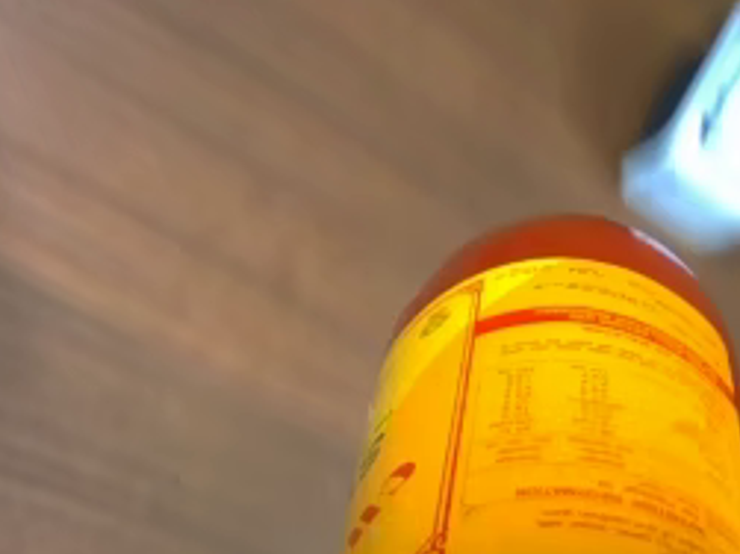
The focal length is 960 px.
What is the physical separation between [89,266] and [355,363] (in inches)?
5.50

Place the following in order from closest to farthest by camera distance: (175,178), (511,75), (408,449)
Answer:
1. (408,449)
2. (175,178)
3. (511,75)

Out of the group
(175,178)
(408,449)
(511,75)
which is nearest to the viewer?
(408,449)

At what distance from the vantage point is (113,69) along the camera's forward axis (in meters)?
0.506

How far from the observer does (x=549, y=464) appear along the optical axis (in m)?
0.089

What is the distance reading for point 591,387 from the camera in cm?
9.8

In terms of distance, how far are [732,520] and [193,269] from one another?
0.436m

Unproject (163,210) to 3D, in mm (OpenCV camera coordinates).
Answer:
(-98, -32, 506)

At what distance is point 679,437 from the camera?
0.095 metres

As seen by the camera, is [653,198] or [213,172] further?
[653,198]

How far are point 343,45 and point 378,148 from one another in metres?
0.059

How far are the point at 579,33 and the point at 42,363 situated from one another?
37.1cm

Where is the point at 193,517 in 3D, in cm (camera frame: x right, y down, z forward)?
(-8.5, 12.0, 49.2)

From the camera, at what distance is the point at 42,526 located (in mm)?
467

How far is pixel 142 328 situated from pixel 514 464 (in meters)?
0.423

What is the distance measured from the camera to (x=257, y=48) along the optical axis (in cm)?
53.5

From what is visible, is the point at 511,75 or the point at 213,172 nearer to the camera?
the point at 213,172

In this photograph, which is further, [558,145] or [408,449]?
[558,145]

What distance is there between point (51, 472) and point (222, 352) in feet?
0.314

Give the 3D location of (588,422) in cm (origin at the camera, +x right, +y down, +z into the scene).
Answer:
(2.2, 1.5, 9.3)

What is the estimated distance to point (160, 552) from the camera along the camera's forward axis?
0.484m

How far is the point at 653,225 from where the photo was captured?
0.620 m

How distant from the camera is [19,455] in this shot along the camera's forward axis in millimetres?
468
